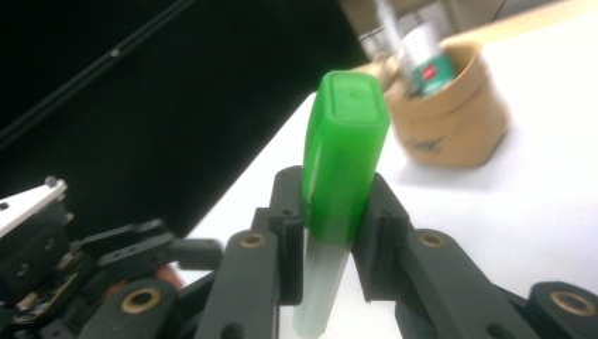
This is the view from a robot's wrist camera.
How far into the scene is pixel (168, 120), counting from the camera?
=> 45.3 in
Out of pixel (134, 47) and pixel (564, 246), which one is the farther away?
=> pixel (134, 47)
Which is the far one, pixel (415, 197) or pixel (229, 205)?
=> pixel (229, 205)
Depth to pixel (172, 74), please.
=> 45.7 in
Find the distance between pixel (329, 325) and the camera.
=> 8.8 in
